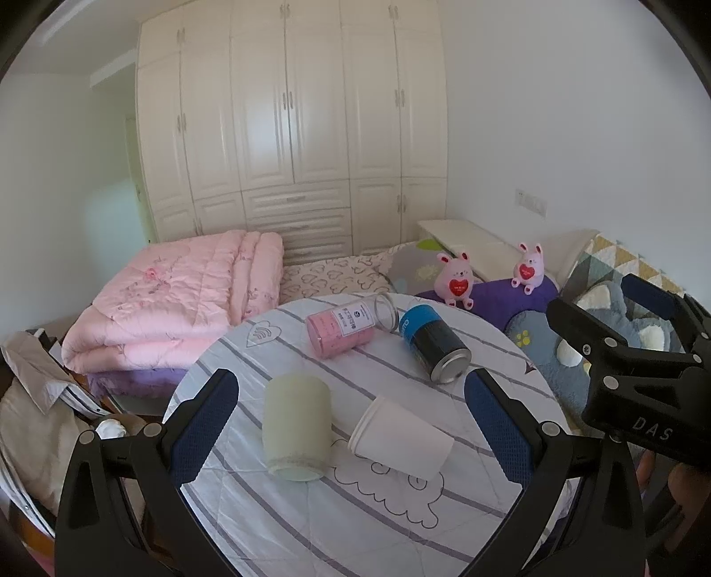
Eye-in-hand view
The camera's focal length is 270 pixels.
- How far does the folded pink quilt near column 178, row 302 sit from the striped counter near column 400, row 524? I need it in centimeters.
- Looks like 95.5 cm.
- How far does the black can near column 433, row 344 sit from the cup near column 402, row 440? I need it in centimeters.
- Looks like 14.7 cm.
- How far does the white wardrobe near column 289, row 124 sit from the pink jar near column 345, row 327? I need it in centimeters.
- Looks like 175.2 cm.
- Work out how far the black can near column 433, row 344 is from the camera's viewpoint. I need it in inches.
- Close to 13.4 in.
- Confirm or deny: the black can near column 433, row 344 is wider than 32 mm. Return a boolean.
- True
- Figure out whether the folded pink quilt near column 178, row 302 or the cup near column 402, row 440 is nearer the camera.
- Pretty sure it's the cup.
